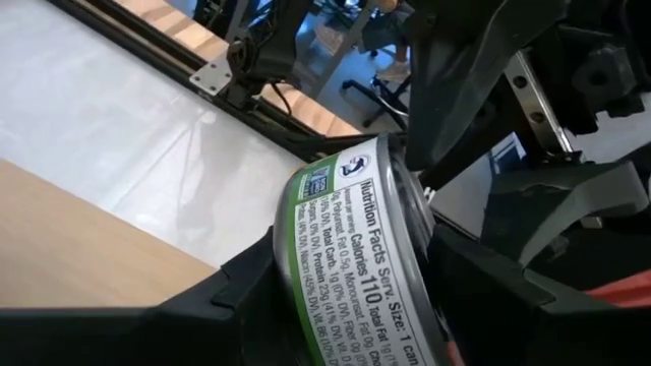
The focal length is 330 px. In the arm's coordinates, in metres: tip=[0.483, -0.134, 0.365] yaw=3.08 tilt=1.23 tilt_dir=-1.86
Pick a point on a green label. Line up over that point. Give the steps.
Green label: pixel (346, 265)
Where the gripper would land: (359, 243)
Offset right in the image: about -0.017 m
Offset up in the image: about -0.023 m
Image right, in the arm's axes = (cos(yaw), sin(yaw)) = (cos(3.08), sin(3.08)) = (-0.998, 0.062)
Image up, in the arm's axes = (-sin(yaw), cos(yaw)) = (-0.062, -0.998)
Move = offset right * image right + offset up * image up = -0.017 * (-0.998, 0.062) + (-0.023) * (-0.062, -0.998) = (0.018, 0.022) m
Target = tip + move = (0.483, -0.134) + (0.018, 0.022) = (0.501, -0.112) m
Length of the move = sqrt(0.018^2 + 0.022^2) = 0.028 m
Lined up before the move (within 0.02 m)? 0.028 >= 0.02, so no
